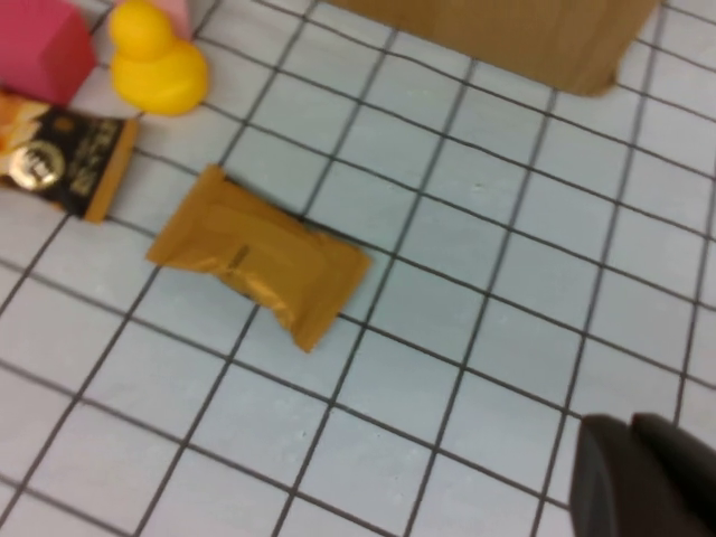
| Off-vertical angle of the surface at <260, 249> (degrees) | 89 |
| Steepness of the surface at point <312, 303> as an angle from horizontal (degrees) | 32 |
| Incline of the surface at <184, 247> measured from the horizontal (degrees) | 25 |
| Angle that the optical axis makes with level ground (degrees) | 62 |
